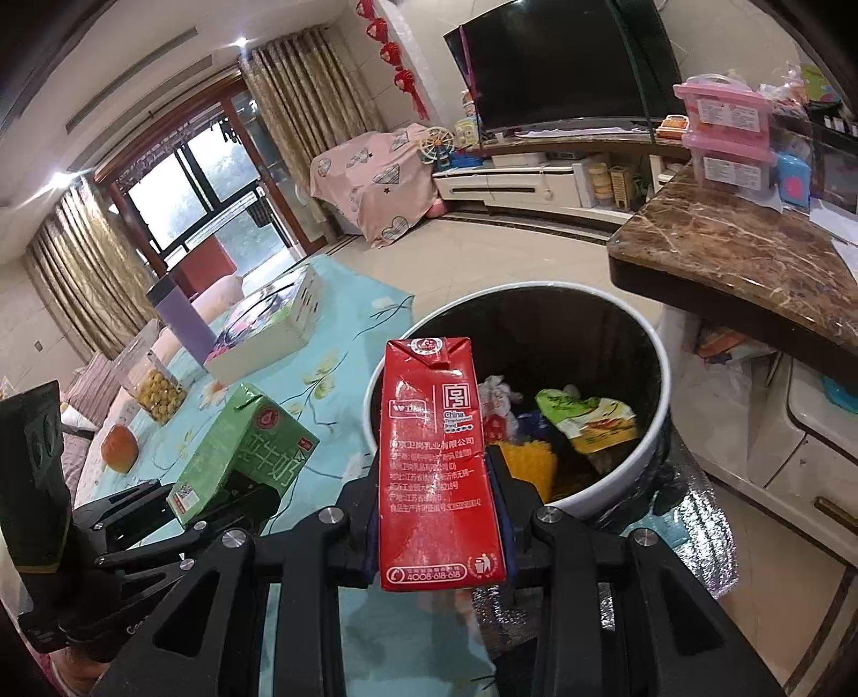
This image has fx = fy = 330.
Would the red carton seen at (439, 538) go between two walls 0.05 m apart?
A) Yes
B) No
A
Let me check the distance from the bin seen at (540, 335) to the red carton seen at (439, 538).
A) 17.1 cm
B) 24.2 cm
B
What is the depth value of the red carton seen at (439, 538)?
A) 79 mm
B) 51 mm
A
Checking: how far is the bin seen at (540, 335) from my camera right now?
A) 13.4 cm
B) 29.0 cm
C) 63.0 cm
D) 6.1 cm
B
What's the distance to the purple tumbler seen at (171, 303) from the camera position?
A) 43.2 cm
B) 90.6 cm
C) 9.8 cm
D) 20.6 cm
A
